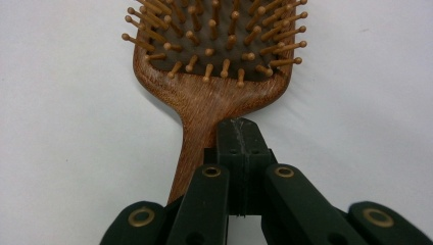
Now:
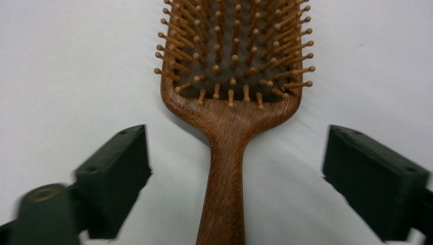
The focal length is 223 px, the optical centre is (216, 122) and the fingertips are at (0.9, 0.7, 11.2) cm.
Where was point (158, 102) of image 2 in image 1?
[131, 74]
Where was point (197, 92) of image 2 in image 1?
[172, 65]
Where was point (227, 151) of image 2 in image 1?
[201, 133]
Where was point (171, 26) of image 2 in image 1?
out of view
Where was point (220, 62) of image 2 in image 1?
[198, 32]
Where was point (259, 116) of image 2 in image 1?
[241, 96]
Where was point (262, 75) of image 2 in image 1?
[247, 48]
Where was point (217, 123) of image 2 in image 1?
[192, 100]
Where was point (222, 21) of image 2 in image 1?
out of view
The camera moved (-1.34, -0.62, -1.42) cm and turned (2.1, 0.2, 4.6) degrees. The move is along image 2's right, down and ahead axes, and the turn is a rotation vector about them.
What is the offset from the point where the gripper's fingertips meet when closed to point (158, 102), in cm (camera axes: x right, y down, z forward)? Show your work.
Same point in image 1: (131, 74)
Lens distortion: small
Corrected for the turn = (131, 74) rotated by (-2.1, -0.2, -4.6) degrees = (127, 89)
Shift in x = 127 - 158 = -31 px
Pixels from centre = 127 - 216 = -89 px
Depth = (focal length * move right - pixels from centre * move ahead) / shift = (223 * (-1.34) - (-89) * (-1.42)) / (-31) = (-298.82 - 126.38) / (-31) = -425.2 / (-31) = 13.7 cm
Right of the camera = (x - centre x) * depth / focal length = (158 - 216) * 13.7 / 223 = -3.6 cm
Down from the camera = (y - centre y) * depth / focal length = (102 - 122) * 13.7 / 223 = -1.2 cm
From the fingertips = (right, down, depth) - fingertips = (-3.6, -1.2, 13.7) - (0.9, 0.7, 11.2) = (-4.5, -1.9, 2.5) cm
Between the fingers? no
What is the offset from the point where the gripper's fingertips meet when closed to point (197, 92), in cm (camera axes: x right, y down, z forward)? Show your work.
Same point in image 1: (172, 65)
Lens distortion: small
Corrected for the turn = (172, 65) rotated by (-2.1, -0.2, -4.6) degrees = (167, 77)
Shift in x = 167 - 197 = -30 px
Pixels from centre = 167 - 216 = -49 px
Depth = (focal length * move right - pixels from centre * move ahead) / shift = (223 * (-1.34) - (-49) * (-1.42)) / (-30) = (-298.82 - 69.58) / (-30) = -368.4 / (-30) = 12.3 cm
Right of the camera = (x - centre x) * depth / focal length = (197 - 216) * 12.3 / 223 = -1.0 cm
Down from the camera = (y - centre y) * depth / focal length = (92 - 122) * 12.3 / 223 = -1.7 cm
From the fingertips = (right, down, depth) - fingertips = (-1.0, -1.7, 12.3) - (0.9, 0.7, 11.2) = (-1.9, -2.4, 1.1) cm
Between the fingers? no
